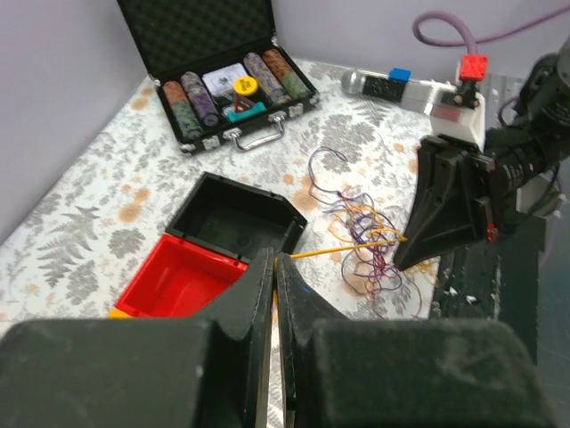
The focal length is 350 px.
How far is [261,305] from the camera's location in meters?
0.087

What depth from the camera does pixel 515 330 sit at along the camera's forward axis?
1.572ft

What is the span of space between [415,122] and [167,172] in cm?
49.6

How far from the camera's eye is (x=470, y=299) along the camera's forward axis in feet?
1.669

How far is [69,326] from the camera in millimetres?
34

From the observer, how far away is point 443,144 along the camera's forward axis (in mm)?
313

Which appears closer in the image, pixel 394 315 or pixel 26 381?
pixel 26 381

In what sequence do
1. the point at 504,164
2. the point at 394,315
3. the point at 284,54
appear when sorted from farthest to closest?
1. the point at 284,54
2. the point at 394,315
3. the point at 504,164

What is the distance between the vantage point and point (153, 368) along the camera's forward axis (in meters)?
0.031

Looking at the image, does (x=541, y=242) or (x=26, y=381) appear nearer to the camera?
(x=26, y=381)

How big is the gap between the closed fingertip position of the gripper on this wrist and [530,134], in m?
0.302

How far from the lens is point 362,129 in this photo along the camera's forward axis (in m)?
0.691

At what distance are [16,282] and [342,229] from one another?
1.785 feet

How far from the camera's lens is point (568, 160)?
0.620 metres

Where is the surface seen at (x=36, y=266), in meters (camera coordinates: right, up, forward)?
(-0.407, -0.082, 0.582)

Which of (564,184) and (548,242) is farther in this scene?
(564,184)

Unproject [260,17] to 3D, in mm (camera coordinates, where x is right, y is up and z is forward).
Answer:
(-38, 439, 764)

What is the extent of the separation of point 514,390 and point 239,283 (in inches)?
3.12

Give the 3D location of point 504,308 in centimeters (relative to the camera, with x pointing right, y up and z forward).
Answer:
(32.5, -13.1, 49.5)

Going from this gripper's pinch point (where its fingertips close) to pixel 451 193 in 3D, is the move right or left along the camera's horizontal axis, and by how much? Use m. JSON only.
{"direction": "right", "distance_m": 0.156}

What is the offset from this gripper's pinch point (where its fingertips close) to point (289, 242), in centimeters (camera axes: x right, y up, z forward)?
(1.9, -2.0, 38.1)

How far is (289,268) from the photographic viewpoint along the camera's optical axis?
0.118 meters

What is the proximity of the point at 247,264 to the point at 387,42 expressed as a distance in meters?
0.594

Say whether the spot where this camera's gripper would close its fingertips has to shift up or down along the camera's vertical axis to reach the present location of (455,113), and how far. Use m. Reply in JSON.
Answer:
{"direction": "up", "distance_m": 0.102}

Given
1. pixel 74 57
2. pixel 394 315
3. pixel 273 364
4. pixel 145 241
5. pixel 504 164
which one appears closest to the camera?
pixel 273 364

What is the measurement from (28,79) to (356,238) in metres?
0.602

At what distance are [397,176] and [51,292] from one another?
615 millimetres
